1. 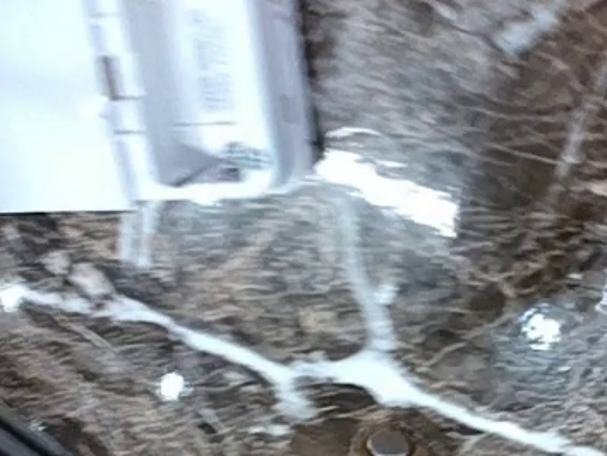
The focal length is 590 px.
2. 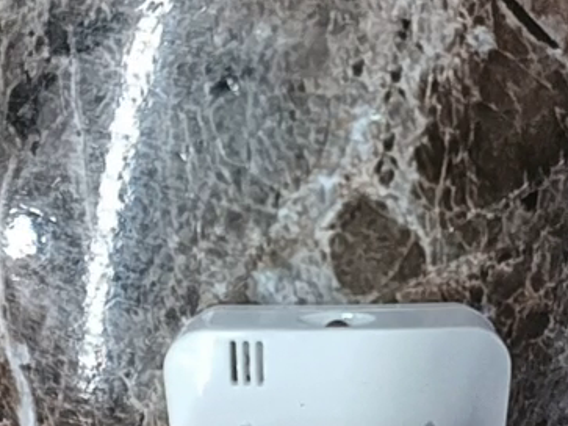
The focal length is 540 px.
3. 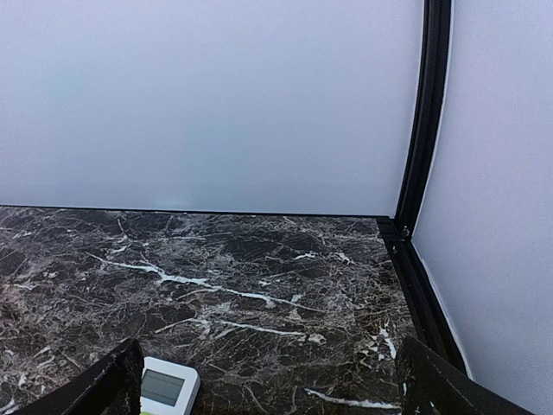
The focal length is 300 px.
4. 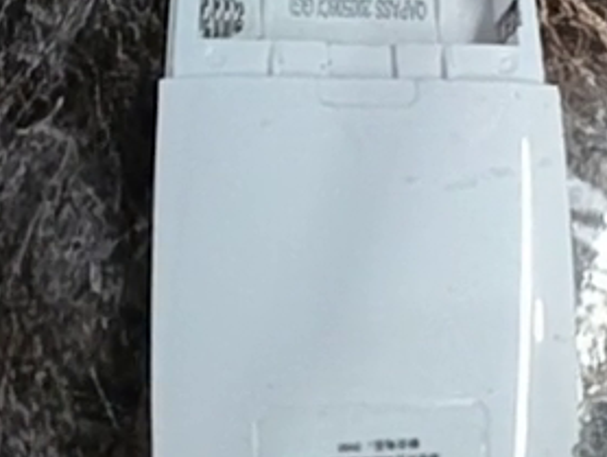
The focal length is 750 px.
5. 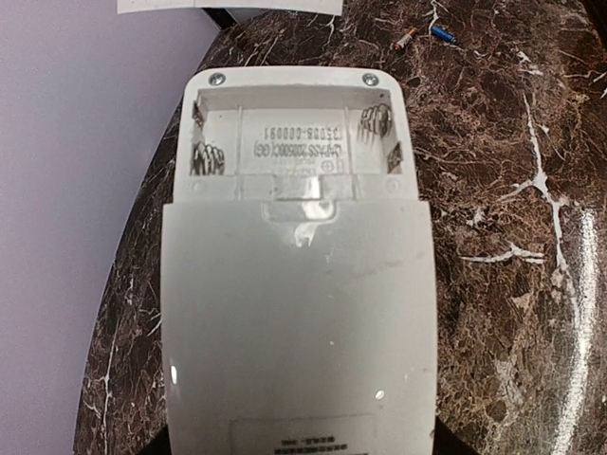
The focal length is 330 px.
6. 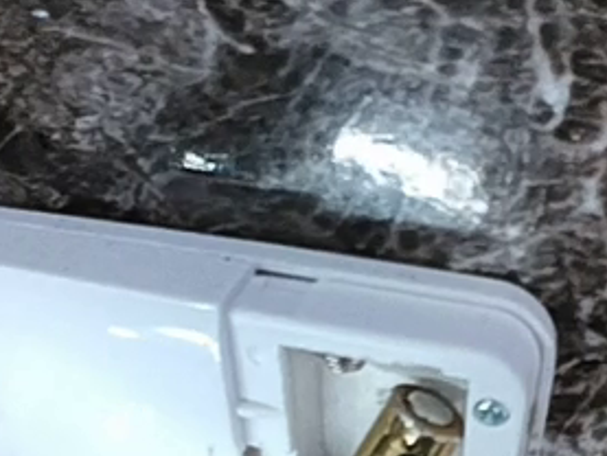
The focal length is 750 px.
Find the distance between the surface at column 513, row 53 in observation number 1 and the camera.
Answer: 91 mm
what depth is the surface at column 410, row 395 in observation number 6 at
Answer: 87 mm
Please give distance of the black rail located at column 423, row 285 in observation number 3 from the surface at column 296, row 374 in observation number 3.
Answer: 224 mm
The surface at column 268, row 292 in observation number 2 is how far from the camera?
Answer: 92 mm
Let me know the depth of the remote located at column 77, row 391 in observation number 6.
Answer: 98 mm
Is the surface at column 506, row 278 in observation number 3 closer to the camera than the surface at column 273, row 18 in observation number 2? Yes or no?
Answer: no
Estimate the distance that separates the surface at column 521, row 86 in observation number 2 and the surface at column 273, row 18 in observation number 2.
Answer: 44 mm
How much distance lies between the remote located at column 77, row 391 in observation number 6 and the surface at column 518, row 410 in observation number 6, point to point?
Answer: 58 mm
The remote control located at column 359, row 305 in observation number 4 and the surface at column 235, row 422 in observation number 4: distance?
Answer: 21 mm
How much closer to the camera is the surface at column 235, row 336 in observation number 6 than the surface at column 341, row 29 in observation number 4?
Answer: 25 mm
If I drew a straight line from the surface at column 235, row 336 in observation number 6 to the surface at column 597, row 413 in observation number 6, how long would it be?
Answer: 46 mm
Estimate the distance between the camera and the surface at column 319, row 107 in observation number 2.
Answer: 87 mm
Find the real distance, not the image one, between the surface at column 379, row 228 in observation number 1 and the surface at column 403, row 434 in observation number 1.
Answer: 47 mm
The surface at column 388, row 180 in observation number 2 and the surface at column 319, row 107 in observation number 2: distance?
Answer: 17 mm
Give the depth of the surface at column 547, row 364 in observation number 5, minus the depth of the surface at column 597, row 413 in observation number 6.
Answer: 87 mm
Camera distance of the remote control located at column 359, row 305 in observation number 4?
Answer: 91 mm
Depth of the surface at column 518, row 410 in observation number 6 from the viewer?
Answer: 77 mm
